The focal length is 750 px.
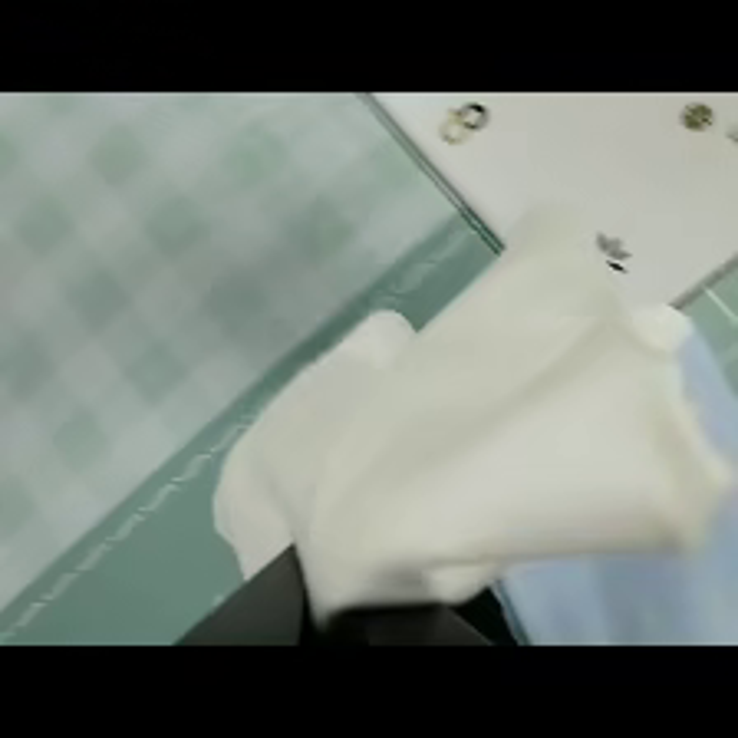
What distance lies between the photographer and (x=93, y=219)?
61.6cm

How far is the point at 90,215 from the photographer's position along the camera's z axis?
617 millimetres

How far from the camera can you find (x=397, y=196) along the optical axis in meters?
0.560

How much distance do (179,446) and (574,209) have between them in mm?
344

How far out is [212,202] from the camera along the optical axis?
1.938 feet

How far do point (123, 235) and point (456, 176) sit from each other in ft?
0.870

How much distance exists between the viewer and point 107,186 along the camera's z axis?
2.005 ft

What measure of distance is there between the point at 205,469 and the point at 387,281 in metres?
0.200

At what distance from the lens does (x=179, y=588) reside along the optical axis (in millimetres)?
585

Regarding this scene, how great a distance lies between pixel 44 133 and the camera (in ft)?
2.047

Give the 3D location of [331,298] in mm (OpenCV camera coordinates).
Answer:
(8, -84, 569)

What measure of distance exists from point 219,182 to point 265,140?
0.048 meters

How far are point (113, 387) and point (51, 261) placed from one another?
4.76 inches

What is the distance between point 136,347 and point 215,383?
7.4cm

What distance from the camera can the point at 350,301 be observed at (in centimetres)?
56.5

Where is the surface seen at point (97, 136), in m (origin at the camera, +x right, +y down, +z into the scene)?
(-0.181, -0.222, 0.614)

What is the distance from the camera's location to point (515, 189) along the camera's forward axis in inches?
21.66

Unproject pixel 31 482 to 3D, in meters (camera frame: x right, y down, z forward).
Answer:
(-0.237, 0.060, 0.619)
